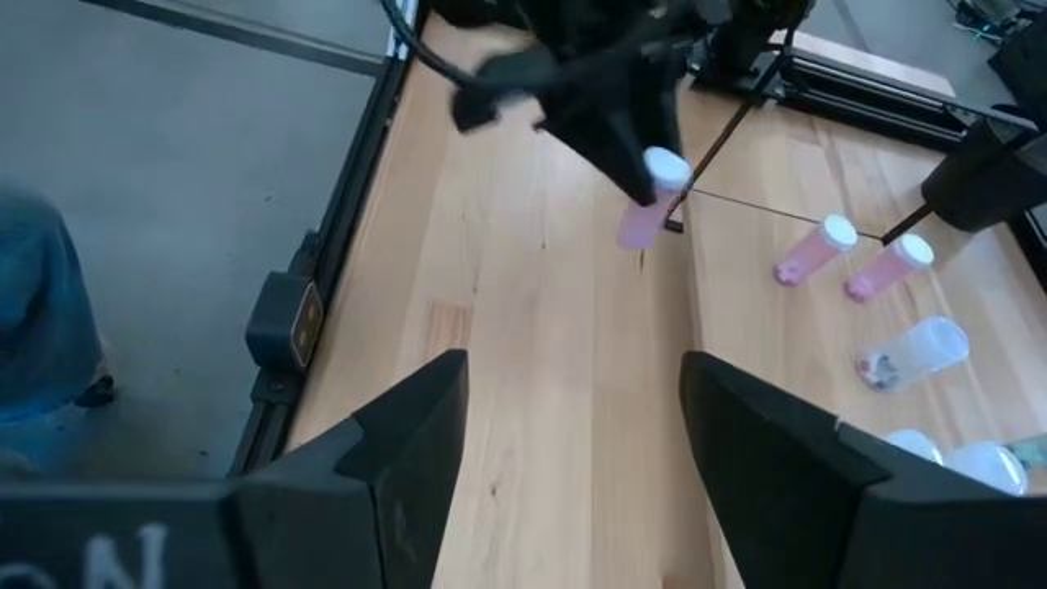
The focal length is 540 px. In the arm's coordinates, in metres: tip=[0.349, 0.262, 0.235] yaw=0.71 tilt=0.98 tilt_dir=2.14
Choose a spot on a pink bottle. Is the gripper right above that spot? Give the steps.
Pink bottle: at (830, 239)
Spot straight below the gripper: (450, 562)
Offset right in the picture ≈ 0.248 m
Offset up in the picture ≈ 0.202 m
Picture right, in the arm's axes = (cos(yaw), sin(yaw)) = (cos(0.71), sin(0.71)) = (0.758, 0.652)
Picture up, in the arm's axes = (-sin(yaw), cos(yaw)) = (-0.652, 0.758)
Move = offset right × picture right + offset up × picture up = 0.248 × (0.758, 0.652) + 0.202 × (-0.652, 0.758) = (0.056, 0.315) m
New position = tip + move = (0.349, 0.262) + (0.056, 0.315) = (0.405, 0.577) m
Distance to move = √(0.056² + 0.315²) = 0.320 m
Lined up (within 0.02 m)? 0.320 ≥ 0.02, so no
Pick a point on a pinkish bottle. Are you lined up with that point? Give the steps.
Pinkish bottle: at (666, 166)
Spot straight below the gripper: (450, 562)
Offset right in the picture ≈ 0.091 m
Offset up in the picture ≈ 0.181 m
Picture right, in the arm's axes = (cos(yaw), sin(yaw)) = (cos(0.71), sin(0.71)) = (0.758, 0.652)
Picture up, in the arm's axes = (-sin(yaw), cos(yaw)) = (-0.652, 0.758)
Move = offset right × picture right + offset up × picture up = 0.091 × (0.758, 0.652) + 0.181 × (-0.652, 0.758) = (-0.049, 0.197) m
New position = tip + move = (0.349, 0.262) + (-0.049, 0.197) = (0.300, 0.459) m
Distance to move = √((-0.049)² + 0.197²) = 0.203 m
Lined up (within 0.02 m)? 0.203 ≥ 0.02, so no
